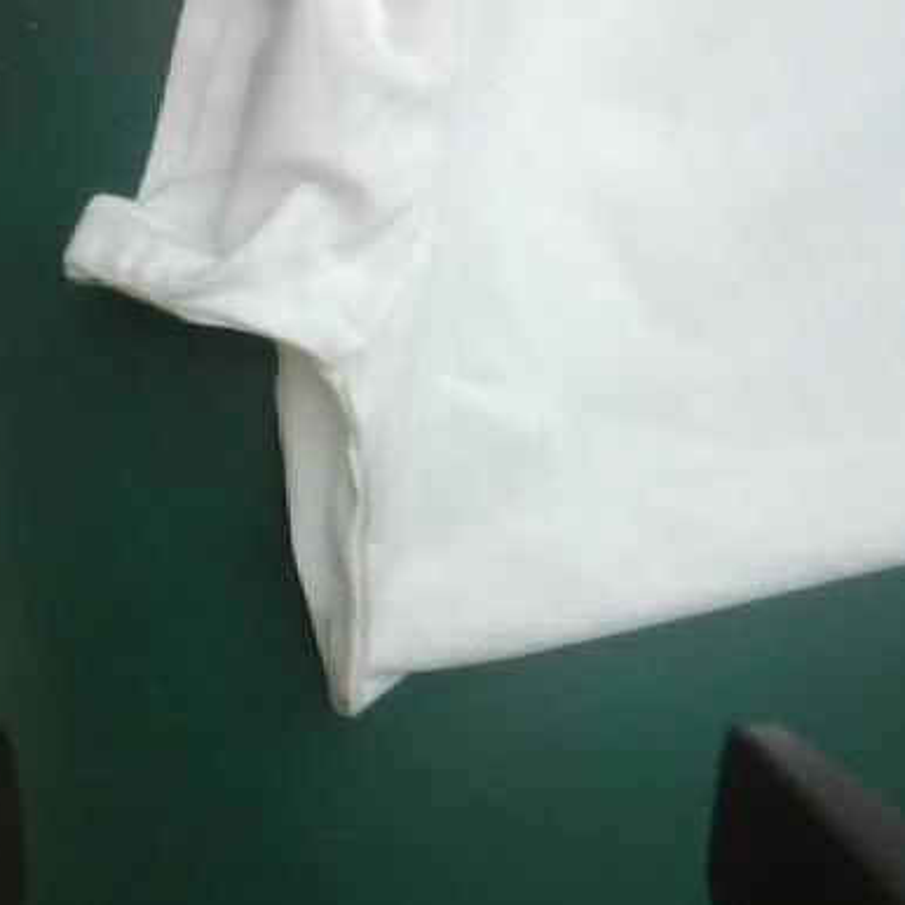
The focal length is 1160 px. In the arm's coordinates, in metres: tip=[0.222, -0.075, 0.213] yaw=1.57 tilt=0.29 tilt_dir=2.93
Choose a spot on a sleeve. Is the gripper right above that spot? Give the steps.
Sleeve: pixel (273, 216)
Going straight down, the gripper lands at: (335, 608)
Offset right in the picture: about -0.010 m
Offset up in the picture: about 0.084 m
Picture right, in the arm's axes = (cos(yaw), sin(yaw)) = (cos(1.57), sin(1.57)) = (0.001, 1.000)
Picture up, in the arm's axes = (-sin(yaw), cos(yaw)) = (-1.000, 0.001)
Move = offset right * picture right + offset up * picture up = -0.010 * (0.001, 1.000) + 0.084 * (-1.000, 0.001) = (-0.084, -0.010) m
New position = tip + move = (0.222, -0.075) + (-0.084, -0.010) = (0.138, -0.085) m
Length of the move = sqrt((-0.084)^2 + (-0.010)^2) = 0.085 m
Lined up (within 0.02 m)? 0.085 >= 0.02, so no
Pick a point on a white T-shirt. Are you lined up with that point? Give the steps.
White T-shirt: pixel (669, 305)
Going straight down, the gripper lands at: (335, 608)
Offset right in the picture: about 0.076 m
Offset up in the picture: about 0.063 m
Picture right, in the arm's axes = (cos(yaw), sin(yaw)) = (cos(1.57), sin(1.57)) = (0.001, 1.000)
Picture up, in the arm's axes = (-sin(yaw), cos(yaw)) = (-1.000, 0.001)
Move = offset right * picture right + offset up * picture up = 0.076 * (0.001, 1.000) + 0.063 * (-1.000, 0.001) = (-0.063, 0.076) m
New position = tip + move = (0.222, -0.075) + (-0.063, 0.076) = (0.159, 0.001) m
Length of the move = sqrt((-0.063)^2 + 0.076^2) = 0.099 m
Lined up (within 0.02 m)? 0.099 >= 0.02, so no
